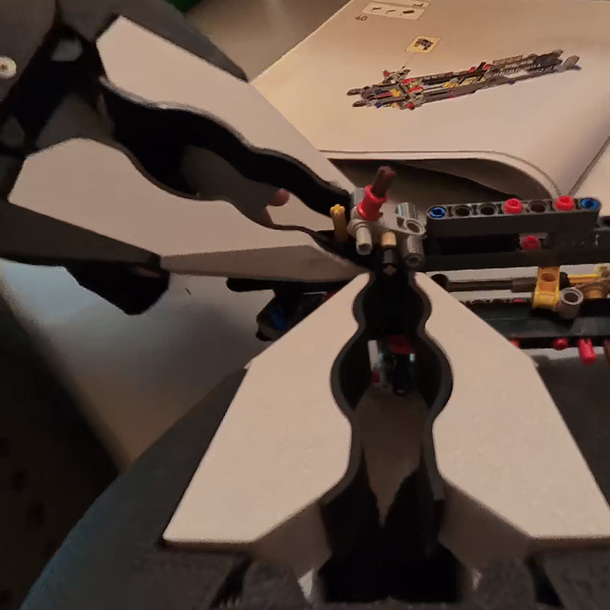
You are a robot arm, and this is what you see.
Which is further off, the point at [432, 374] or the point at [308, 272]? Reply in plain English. I think the point at [308, 272].
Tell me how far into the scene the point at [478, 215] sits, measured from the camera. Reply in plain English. The point at [478, 215] sits about 13.9cm away.
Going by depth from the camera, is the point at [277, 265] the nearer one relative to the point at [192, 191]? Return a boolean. True
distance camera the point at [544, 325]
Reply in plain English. Its depth is about 14.2cm.
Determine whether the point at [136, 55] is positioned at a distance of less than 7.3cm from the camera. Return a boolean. False
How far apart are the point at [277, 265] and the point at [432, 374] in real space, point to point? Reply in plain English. About 6.9cm.
